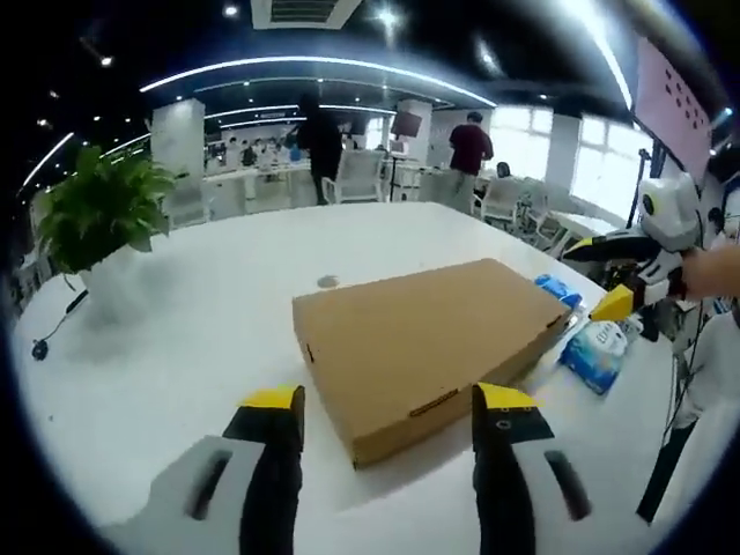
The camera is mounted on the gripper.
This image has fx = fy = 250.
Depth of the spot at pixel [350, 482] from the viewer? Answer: Roughly 16 centimeters
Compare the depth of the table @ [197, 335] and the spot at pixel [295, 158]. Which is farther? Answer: The spot at pixel [295, 158]
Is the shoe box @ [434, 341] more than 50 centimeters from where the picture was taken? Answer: No
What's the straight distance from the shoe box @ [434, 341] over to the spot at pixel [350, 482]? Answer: Roughly 15 centimeters
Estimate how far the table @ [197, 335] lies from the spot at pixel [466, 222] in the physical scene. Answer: Roughly 91 centimeters
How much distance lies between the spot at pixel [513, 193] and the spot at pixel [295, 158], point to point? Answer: Roughly 457 centimeters
